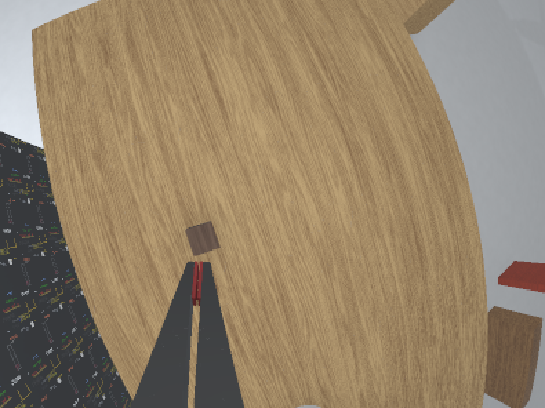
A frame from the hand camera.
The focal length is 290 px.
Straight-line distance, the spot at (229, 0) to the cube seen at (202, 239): 373 millimeters.
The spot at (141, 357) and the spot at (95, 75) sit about 420 millimeters from each other.
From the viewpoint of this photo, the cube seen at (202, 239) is 341 millimeters away.
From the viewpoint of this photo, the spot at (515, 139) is 1385 millimeters away.
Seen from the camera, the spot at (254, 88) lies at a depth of 394 millimeters.
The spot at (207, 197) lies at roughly 376 millimeters from the camera.
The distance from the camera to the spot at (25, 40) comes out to 804 millimeters.
